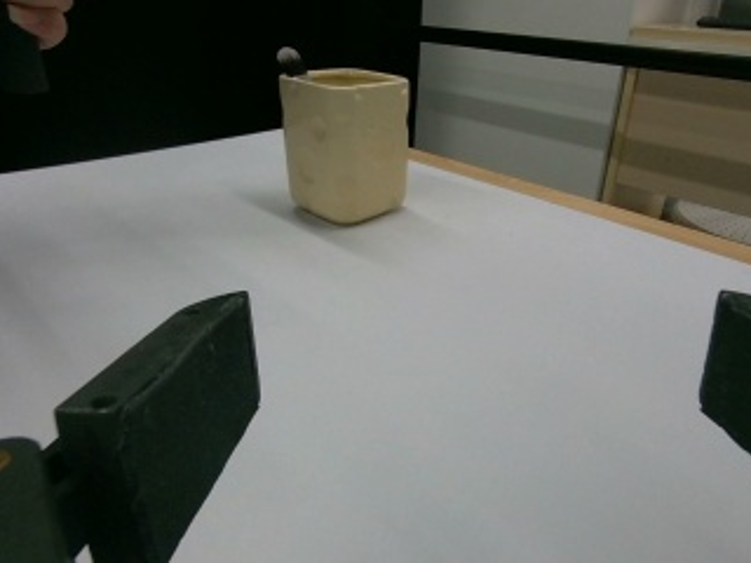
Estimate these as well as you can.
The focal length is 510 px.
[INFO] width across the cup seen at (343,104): 9.9 centimetres
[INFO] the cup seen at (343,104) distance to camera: 36.5 centimetres
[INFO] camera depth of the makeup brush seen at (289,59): 40.3 centimetres
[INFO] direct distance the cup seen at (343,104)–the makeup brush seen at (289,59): 8.0 centimetres
